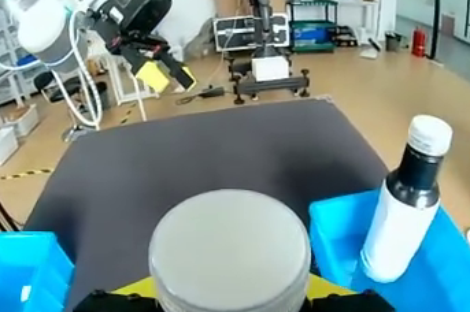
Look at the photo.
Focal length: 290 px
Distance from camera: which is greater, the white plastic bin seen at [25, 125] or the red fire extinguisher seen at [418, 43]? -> the red fire extinguisher
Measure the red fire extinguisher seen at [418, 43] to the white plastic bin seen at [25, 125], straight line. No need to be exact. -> roughly 198 inches
